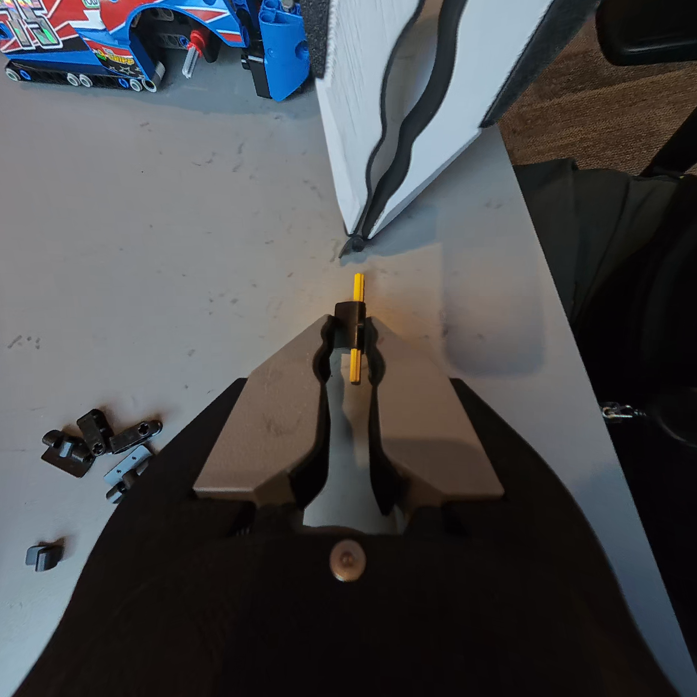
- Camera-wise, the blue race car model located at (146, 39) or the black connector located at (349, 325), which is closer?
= black connector
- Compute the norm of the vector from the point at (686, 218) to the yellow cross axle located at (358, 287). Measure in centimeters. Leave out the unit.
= 27.1
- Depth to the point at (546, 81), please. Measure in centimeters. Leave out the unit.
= 95.3
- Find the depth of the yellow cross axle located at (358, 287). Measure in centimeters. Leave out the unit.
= 15.1
